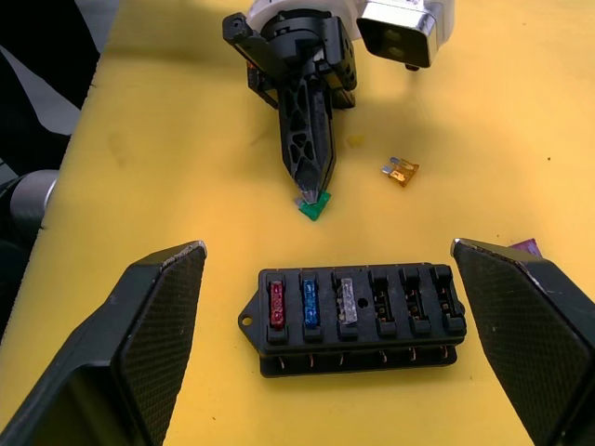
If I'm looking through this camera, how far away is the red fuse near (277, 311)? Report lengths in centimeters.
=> 15.8 cm
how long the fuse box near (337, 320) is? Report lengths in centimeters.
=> 10.4 cm
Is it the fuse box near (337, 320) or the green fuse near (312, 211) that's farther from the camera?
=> the green fuse
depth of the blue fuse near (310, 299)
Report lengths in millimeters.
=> 163 mm
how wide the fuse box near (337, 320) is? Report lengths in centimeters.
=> 4.8 cm
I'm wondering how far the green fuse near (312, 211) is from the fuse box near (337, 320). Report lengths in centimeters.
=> 7.3 cm
